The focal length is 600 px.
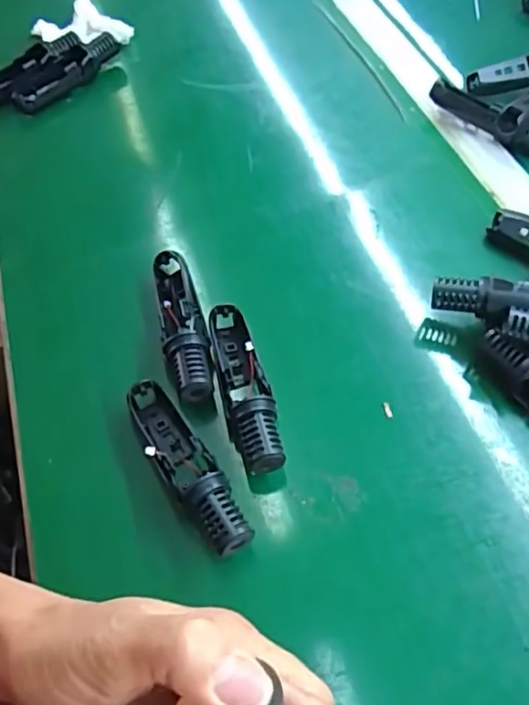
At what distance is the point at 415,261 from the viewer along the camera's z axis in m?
0.46

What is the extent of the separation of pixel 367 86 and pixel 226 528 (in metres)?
0.46

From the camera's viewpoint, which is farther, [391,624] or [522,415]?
[522,415]

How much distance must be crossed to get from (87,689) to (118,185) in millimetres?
449

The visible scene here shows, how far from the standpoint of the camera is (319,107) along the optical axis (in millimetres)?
568

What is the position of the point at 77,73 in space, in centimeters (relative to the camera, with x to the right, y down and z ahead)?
(-18.3, -27.4, 58.8)

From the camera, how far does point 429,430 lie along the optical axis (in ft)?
1.27

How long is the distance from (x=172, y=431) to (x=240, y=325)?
0.300 feet

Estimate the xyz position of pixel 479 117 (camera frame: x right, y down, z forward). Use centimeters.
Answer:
(19.5, -21.4, 54.1)

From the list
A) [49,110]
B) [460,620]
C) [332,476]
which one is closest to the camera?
[460,620]

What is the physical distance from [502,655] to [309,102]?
48.0 cm

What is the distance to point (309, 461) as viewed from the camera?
0.38 m

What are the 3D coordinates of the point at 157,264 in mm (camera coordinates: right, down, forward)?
(-79, -66, 451)

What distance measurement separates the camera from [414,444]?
0.38m

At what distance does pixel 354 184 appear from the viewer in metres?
0.51

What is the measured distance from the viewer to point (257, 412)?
1.201 feet

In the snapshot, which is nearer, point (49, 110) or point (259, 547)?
point (259, 547)

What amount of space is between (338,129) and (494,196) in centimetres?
15.2

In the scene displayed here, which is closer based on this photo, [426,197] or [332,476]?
[332,476]

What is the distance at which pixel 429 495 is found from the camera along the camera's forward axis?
0.36 metres

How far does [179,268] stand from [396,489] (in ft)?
0.73

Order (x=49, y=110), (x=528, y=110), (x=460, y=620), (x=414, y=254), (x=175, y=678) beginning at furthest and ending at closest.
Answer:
(x=49, y=110) > (x=528, y=110) > (x=414, y=254) > (x=460, y=620) > (x=175, y=678)

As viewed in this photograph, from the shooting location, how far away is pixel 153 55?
0.65 meters
